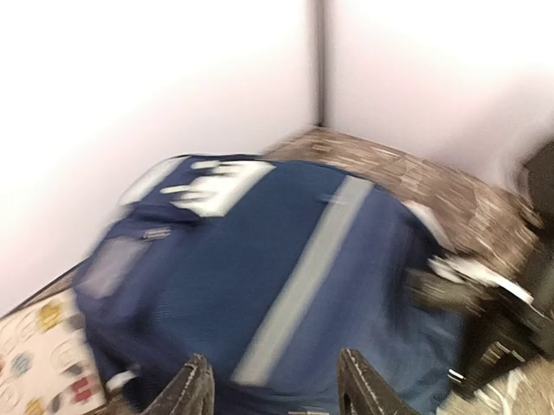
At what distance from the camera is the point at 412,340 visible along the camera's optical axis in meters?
0.205

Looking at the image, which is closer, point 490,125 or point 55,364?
point 55,364

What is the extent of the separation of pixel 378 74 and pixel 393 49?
82mm

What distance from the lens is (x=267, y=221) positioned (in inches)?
10.52

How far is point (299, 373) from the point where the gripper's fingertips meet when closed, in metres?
0.089

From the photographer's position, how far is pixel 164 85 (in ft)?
1.571

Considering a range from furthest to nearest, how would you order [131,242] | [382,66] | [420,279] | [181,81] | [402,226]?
1. [382,66]
2. [181,81]
3. [131,242]
4. [402,226]
5. [420,279]

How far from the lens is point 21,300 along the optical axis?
0.374 metres

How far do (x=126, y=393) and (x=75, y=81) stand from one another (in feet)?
1.402

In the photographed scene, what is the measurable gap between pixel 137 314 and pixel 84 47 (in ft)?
1.300

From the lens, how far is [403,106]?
67.7 centimetres

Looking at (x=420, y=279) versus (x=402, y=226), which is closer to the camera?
(x=420, y=279)

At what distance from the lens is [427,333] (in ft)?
0.690

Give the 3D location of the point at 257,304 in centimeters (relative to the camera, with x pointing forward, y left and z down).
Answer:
(20.4, 0.9, 6.9)

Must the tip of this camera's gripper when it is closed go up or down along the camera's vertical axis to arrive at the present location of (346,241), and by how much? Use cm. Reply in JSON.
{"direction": "up", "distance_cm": 2.7}

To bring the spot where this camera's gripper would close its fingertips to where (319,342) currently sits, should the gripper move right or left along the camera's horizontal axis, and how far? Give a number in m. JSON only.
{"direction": "right", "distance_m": 0.031}

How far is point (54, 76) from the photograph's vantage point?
12.95 inches

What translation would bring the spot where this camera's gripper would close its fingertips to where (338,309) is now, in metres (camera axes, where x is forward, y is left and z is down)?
(0.105, -0.046, 0.017)

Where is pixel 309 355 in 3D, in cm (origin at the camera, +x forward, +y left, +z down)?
(17.4, -2.6, 9.5)

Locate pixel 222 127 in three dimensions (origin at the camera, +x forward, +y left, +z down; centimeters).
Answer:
(61.2, 9.9, -17.3)

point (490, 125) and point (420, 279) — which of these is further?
point (490, 125)

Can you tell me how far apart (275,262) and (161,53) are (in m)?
0.428

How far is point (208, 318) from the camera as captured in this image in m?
0.199

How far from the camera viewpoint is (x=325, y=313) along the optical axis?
0.195 metres

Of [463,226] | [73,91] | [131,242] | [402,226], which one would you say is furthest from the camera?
[463,226]

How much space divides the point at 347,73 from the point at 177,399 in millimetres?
830

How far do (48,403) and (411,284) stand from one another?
41.1 cm
